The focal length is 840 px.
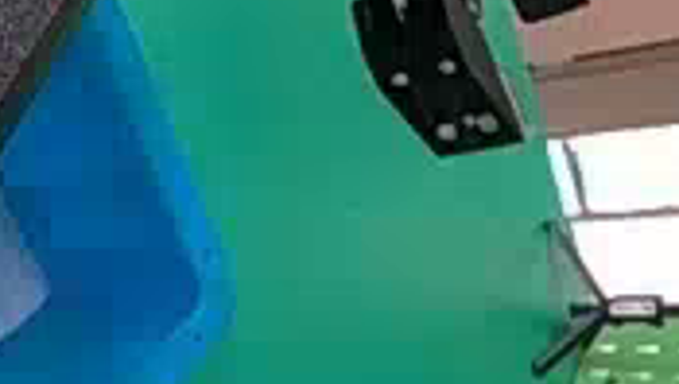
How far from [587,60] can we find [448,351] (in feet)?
6.051

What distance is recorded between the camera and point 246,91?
55.6 cm

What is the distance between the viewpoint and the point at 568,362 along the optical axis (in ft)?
3.372

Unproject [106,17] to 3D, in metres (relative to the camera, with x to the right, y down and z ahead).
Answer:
(-0.092, -0.069, 0.318)

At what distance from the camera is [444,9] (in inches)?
8.21

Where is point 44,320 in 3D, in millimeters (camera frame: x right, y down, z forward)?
(-133, 58, 372)

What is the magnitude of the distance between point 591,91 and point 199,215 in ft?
7.409

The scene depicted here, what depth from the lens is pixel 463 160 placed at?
2.783 ft

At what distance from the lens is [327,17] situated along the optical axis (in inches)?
25.70

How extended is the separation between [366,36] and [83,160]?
17.0cm

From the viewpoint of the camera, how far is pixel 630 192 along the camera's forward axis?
3.010m

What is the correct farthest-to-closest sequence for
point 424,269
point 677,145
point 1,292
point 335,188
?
1. point 677,145
2. point 424,269
3. point 335,188
4. point 1,292

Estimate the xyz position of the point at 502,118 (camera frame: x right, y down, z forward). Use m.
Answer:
(0.042, -0.020, 0.224)

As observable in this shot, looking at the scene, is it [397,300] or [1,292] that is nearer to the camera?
[1,292]

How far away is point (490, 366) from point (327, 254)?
0.296 m

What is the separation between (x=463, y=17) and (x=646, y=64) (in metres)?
2.319

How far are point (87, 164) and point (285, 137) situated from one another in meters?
0.255

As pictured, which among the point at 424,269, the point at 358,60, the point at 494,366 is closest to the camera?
the point at 358,60

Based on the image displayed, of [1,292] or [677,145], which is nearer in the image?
[1,292]

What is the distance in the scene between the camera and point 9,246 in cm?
37.0

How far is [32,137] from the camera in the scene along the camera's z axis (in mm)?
347

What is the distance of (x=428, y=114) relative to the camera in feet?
0.747

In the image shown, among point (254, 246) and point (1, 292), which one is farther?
point (254, 246)
